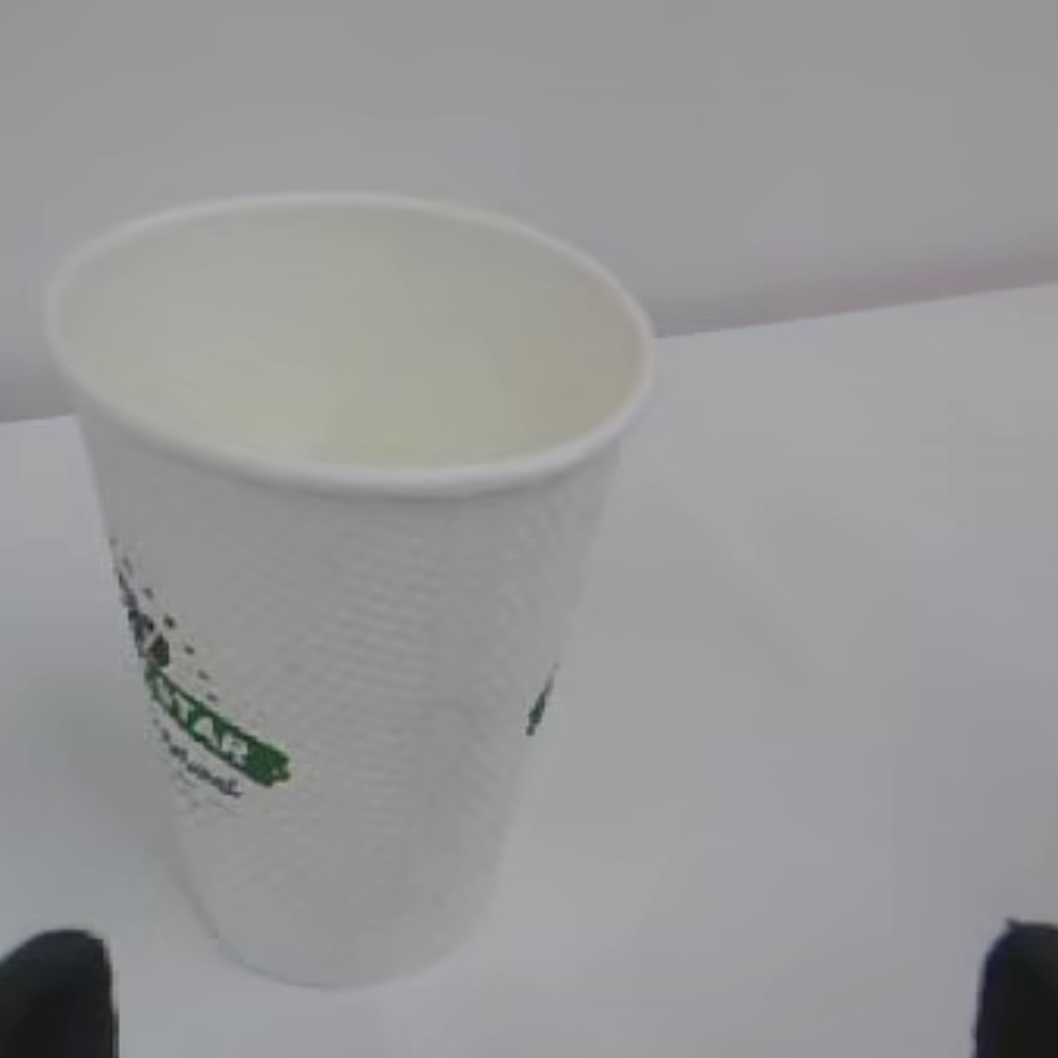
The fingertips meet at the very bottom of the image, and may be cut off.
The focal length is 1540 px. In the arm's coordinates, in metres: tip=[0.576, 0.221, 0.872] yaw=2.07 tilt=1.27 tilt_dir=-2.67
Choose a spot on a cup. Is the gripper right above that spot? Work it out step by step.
Cup: pixel (336, 596)
Going straight down, the gripper lands: below the image
Gap right in the image ≈ -0.025 m
Gap up in the image ≈ 0.088 m
Image right, in the arm's axes = (cos(yaw), sin(yaw)) = (cos(2.07), sin(2.07)) = (-0.479, 0.878)
Image up, in the arm's axes = (-sin(yaw), cos(yaw)) = (-0.878, -0.479)
Move = gap right × image right + gap up × image up = -0.025 × (-0.479, 0.878) + 0.088 × (-0.878, -0.479) = (-0.065, -0.064) m
New position = tip + move = (0.576, 0.221) + (-0.065, -0.064) = (0.511, 0.157) m
Distance to move = √((-0.065)² + (-0.064)²) = 0.091 m
Lined up (within 0.02 m)? 0.091 ≥ 0.02, so no
